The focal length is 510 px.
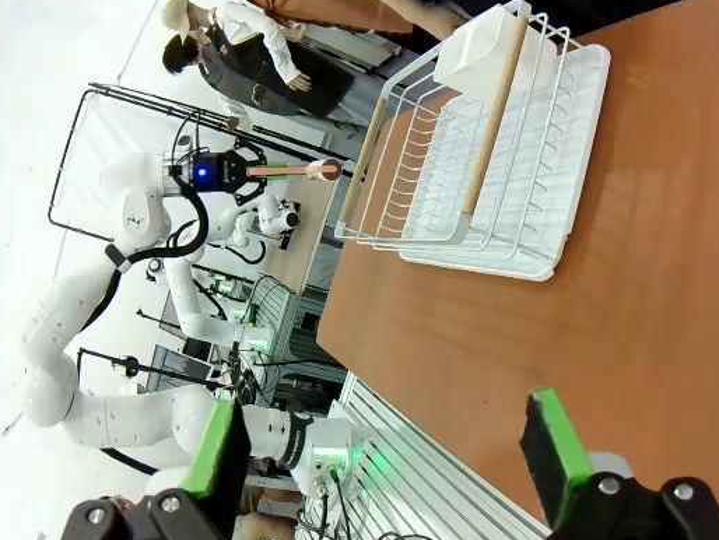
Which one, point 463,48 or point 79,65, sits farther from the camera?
point 79,65

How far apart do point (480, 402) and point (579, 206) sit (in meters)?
0.265

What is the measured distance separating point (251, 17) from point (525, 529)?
6.557ft

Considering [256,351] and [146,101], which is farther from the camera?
[146,101]

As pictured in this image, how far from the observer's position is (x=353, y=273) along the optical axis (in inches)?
45.18

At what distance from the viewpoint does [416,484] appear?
0.807 meters

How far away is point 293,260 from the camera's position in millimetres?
2315

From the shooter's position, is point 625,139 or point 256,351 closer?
point 625,139

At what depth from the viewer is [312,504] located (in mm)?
1074

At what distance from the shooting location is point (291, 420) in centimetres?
103.5

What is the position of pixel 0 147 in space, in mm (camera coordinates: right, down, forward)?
(-2595, -892, 2934)

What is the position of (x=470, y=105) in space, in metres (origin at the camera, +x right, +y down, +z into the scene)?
(0.197, -0.298, 0.866)

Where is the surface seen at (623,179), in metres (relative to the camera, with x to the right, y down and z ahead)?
(0.278, -0.098, 0.482)

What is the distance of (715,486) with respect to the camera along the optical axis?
0.947 ft

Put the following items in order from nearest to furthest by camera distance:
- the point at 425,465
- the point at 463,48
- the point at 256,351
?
the point at 463,48, the point at 425,465, the point at 256,351

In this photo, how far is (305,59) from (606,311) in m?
1.988

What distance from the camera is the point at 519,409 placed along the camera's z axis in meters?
0.527

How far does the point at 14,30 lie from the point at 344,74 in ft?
8.895

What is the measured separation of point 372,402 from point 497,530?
1.559ft

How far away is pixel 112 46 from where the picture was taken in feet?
10.139

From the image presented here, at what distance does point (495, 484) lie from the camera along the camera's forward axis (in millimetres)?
522

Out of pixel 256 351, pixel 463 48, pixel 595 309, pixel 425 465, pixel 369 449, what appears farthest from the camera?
pixel 256 351

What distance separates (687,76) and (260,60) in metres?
1.976
